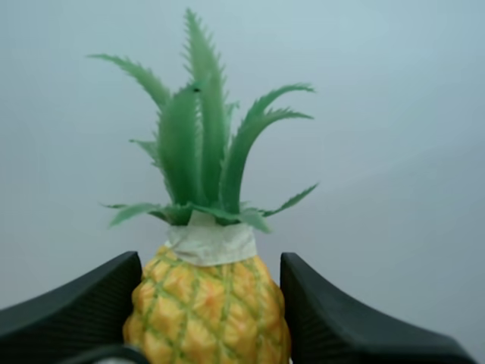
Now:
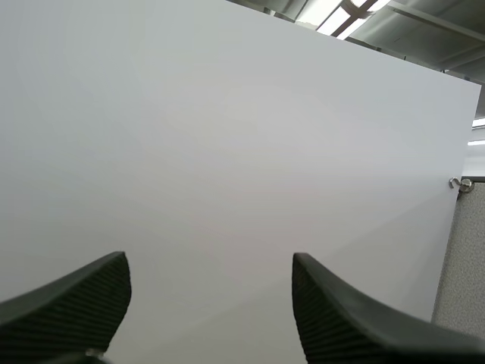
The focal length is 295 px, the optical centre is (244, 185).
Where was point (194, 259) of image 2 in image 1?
[366, 97]
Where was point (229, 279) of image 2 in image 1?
[407, 126]
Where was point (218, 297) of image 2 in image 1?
[391, 149]
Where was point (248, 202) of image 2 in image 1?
[453, 13]
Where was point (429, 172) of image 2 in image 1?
out of view
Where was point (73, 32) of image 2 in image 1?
out of view
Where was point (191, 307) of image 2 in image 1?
[356, 158]
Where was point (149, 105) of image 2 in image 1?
out of view
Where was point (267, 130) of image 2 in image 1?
out of view
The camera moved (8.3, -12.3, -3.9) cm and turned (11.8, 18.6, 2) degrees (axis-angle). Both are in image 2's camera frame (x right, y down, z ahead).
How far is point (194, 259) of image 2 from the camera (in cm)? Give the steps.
Match in image 1: (366, 97)
Lens distortion: small
Corrected for the turn = (366, 97) rotated by (-11.8, -18.6, -2) degrees = (259, 162)
Disparity in y = 162 - 259 = -97 px
Pixels from centre = 162 - 185 = -23 px
Depth = (focal length * move down - pixels from centre * move ahead) / disparity = (295 * (-12.3) - (-23) * (-3.9)) / (-97) = (-3628.5 - 89.7) / (-97) = -3718.2 / (-97) = 38.3 cm
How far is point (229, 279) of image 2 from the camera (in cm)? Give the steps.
Match in image 1: (407, 126)
Lens distortion: small
Corrected for the turn = (407, 126) rotated by (-11.8, -18.6, -2) degrees = (295, 188)
Disparity in y = 188 - 279 = -91 px
Pixels from centre = 188 - 185 = 3 px
Depth = (focal length * move down - pixels from centre * move ahead) / disparity = (295 * (-12.3) - 3 * (-3.9)) / (-91) = (-3628.5 - (-11.7)) / (-91) = -3616.8 / (-91) = 39.7 cm
